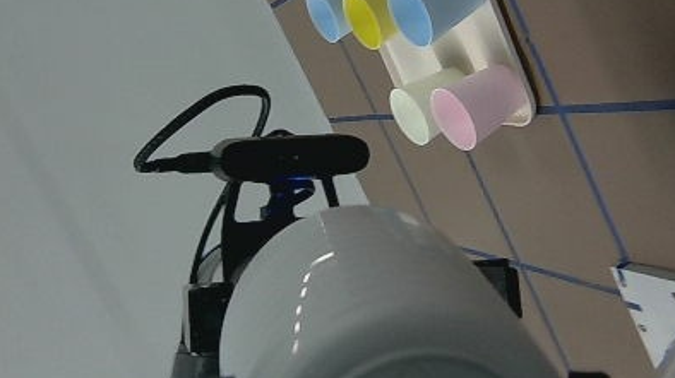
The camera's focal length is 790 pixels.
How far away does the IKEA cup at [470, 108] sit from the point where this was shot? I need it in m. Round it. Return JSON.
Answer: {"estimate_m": 0.84}
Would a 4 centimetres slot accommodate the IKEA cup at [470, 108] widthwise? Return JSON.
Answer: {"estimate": false}
